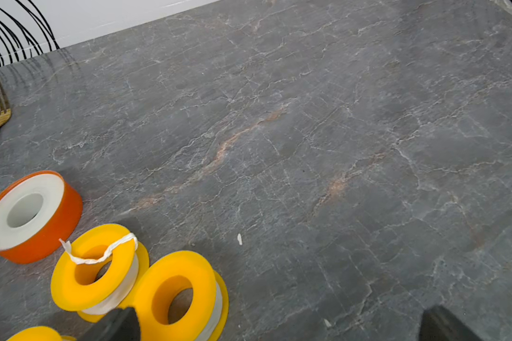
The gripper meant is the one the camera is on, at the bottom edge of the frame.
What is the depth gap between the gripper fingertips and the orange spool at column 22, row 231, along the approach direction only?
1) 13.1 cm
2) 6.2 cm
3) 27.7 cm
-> 1
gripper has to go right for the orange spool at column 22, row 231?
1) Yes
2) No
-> 2
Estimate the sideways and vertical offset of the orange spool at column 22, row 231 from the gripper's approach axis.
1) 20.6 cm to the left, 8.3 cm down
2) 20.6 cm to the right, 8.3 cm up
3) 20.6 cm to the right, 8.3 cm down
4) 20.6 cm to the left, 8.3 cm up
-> 1
